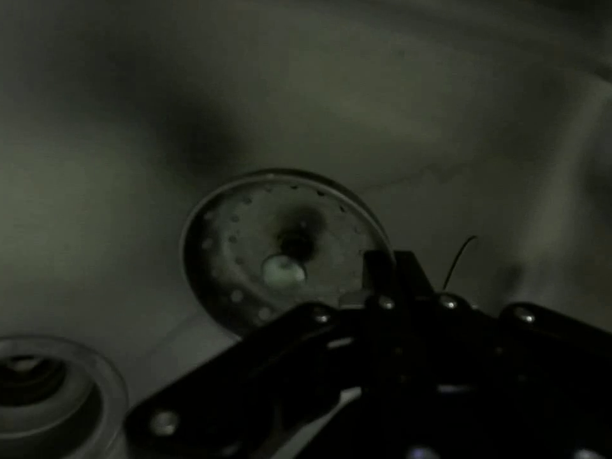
Q1. The spot at pixel (503, 161) or the spot at pixel (48, 21): which one is farther away from the camera?
A1. The spot at pixel (503, 161).

Q2. Give an estimate of the distance between the drain at (11, 414) and the spot at pixel (48, 21). Round it.
A2. 24 cm.

Q3. How far apart are the spot at pixel (348, 134) and the spot at pixel (374, 38) in real space, point to point? Round it.
A3. 5 cm.

